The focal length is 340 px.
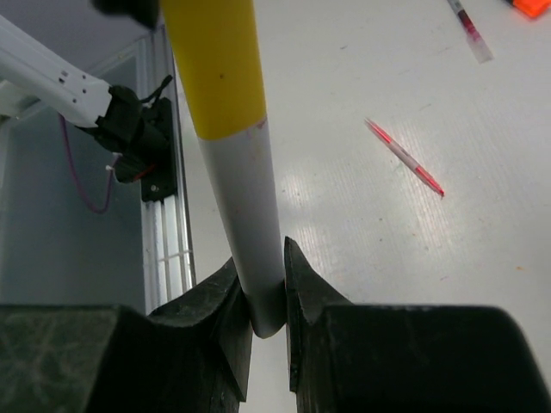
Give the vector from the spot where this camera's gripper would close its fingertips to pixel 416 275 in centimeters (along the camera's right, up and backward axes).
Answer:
(15.9, -6.3, -23.9)

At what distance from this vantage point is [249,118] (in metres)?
0.063

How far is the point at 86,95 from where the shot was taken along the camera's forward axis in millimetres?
441

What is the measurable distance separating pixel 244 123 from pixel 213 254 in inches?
18.18

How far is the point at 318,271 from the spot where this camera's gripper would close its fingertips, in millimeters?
299

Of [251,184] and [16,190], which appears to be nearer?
[251,184]

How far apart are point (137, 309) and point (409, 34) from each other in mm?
582

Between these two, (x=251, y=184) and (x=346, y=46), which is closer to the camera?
(x=251, y=184)

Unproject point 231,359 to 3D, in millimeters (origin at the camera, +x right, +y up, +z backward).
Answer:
(-12, -36, -79)

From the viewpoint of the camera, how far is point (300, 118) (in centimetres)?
51.2

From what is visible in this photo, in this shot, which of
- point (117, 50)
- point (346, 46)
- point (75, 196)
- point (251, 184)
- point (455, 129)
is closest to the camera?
point (251, 184)

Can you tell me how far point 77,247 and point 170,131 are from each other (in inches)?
11.12

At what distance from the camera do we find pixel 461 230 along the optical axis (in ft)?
1.257

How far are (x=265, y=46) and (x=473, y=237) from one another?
446mm

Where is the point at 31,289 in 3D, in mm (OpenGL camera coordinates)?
(-488, -164, -651)

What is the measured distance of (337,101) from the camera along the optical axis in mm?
495

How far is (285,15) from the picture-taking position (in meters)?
0.585

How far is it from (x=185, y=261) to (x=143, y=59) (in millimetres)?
455

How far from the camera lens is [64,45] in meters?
0.711

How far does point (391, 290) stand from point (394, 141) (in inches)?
7.46

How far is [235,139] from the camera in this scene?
2.57 inches

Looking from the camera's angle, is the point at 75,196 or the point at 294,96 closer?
the point at 294,96

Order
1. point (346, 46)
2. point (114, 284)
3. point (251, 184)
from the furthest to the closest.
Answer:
1. point (114, 284)
2. point (346, 46)
3. point (251, 184)

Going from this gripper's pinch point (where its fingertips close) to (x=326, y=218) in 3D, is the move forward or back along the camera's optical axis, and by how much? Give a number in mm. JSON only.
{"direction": "forward", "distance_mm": 302}

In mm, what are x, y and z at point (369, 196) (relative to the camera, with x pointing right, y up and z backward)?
(112, 11, -436)

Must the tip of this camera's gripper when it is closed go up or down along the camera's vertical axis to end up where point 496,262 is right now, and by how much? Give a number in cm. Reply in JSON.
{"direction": "down", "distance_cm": 4.4}

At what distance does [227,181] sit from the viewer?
7.3 centimetres
